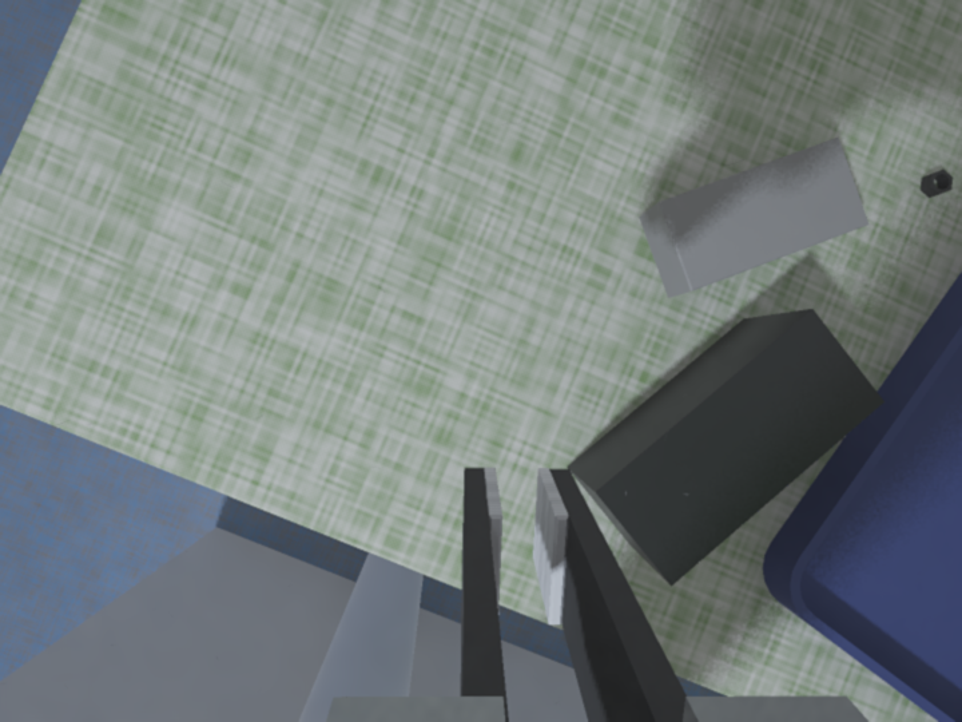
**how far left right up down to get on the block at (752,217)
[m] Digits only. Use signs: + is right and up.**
0.136, 0.077

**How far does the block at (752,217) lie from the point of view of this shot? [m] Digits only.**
0.254

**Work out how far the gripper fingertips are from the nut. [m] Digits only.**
0.342

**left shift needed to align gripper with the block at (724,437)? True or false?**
false

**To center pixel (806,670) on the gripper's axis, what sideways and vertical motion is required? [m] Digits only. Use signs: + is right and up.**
0.183, -0.174

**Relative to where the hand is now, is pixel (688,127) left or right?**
right

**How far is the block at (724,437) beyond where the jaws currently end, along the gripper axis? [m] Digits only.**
0.112

